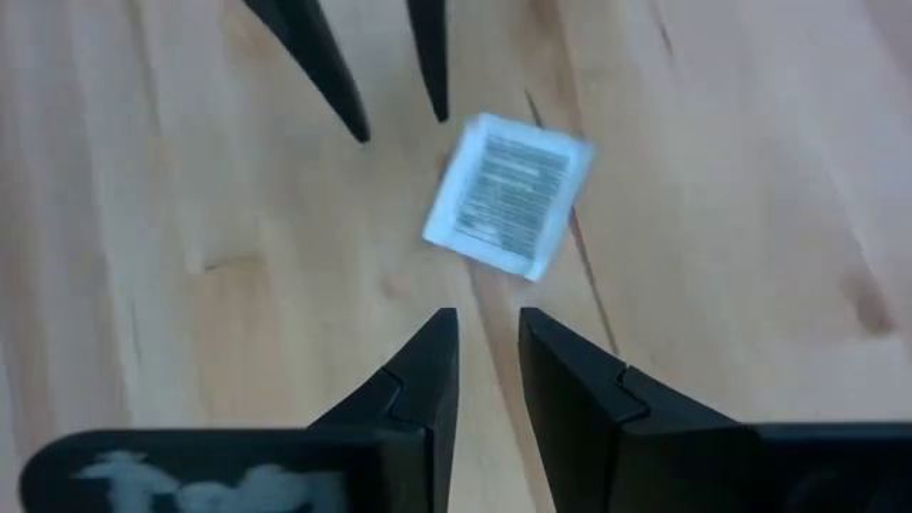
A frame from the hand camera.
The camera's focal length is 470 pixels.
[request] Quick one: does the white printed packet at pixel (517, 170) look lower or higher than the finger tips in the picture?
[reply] higher
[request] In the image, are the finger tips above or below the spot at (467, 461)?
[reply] above
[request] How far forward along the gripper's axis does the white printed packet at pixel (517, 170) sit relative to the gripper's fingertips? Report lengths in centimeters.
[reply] about 8.9 centimeters
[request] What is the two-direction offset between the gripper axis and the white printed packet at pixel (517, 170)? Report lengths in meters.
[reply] 0.014 meters right, 0.022 meters up
